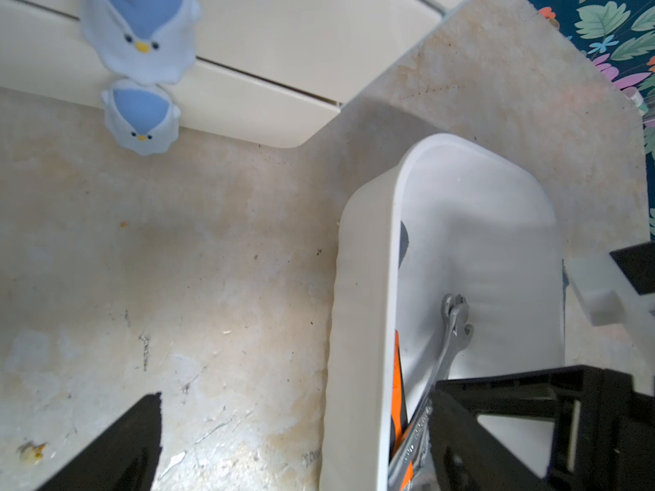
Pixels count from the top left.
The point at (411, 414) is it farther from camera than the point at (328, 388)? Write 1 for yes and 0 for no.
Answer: 1
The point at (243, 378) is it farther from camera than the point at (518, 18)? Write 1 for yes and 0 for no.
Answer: 0
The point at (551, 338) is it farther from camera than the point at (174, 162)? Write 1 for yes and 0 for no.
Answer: 1
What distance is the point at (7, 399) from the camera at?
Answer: I'd say 4.2 inches.
